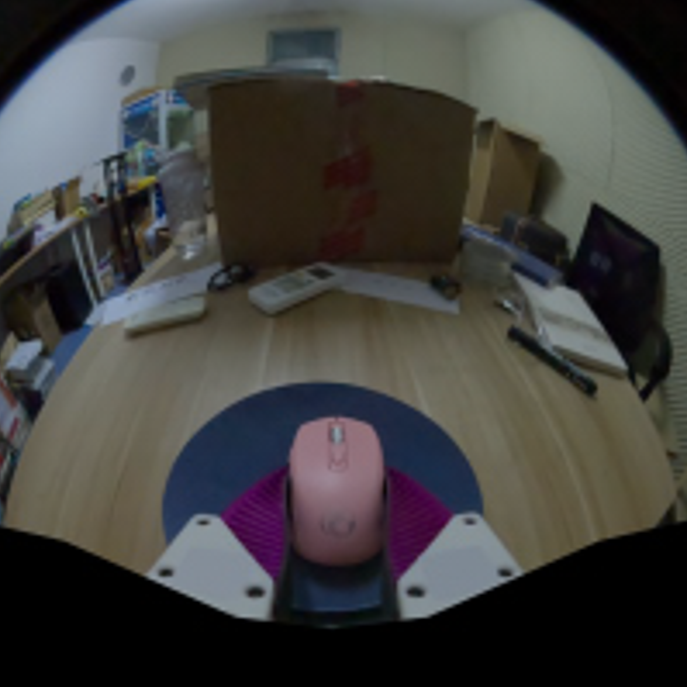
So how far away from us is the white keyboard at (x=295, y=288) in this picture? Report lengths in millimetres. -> Around 381 mm.
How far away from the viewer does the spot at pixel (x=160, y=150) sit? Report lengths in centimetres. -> Around 220.4 cm.
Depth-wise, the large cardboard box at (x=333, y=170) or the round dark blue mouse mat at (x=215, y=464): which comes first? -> The round dark blue mouse mat.
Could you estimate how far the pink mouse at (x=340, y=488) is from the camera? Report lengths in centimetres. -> Around 13.0 cm.
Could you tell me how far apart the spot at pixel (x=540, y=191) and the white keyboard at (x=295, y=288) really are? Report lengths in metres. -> Around 2.293 m.
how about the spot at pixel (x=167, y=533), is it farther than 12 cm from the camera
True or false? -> True.
